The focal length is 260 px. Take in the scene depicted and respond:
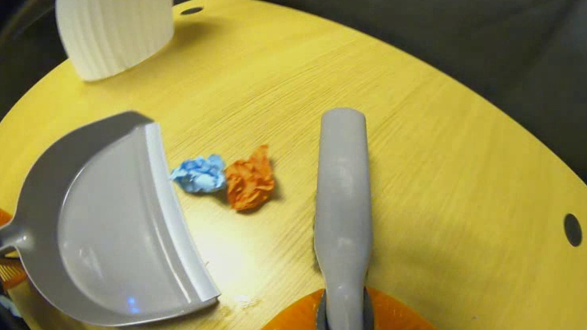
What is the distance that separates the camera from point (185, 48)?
1.168 ft

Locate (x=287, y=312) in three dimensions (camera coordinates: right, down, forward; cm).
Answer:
(-0.6, 7.5, 10.0)

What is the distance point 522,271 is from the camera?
0.506 feet

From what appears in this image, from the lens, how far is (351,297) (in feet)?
0.32

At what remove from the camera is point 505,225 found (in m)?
0.18

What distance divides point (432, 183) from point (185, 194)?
223mm

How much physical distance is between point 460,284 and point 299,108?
0.814ft

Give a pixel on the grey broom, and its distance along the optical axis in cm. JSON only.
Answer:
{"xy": [342, 206], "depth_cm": 12.3}

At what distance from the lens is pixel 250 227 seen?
0.19m

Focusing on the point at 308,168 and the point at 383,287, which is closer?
the point at 383,287

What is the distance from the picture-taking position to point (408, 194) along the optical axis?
0.21 metres

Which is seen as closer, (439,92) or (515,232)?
(515,232)

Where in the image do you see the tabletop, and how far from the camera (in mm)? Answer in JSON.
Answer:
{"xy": [471, 206], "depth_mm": 200}

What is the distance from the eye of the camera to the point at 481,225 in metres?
0.19

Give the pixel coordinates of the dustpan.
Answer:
(104, 229)

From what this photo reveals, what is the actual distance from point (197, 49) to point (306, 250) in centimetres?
36.8

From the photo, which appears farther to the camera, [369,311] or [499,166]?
[499,166]

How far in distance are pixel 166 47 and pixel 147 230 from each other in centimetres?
35.2

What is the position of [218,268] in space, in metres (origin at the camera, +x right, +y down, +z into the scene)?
(-0.059, 0.085, 0.173)

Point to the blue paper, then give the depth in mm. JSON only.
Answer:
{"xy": [200, 174], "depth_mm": 193}

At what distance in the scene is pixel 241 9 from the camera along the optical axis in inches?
18.08
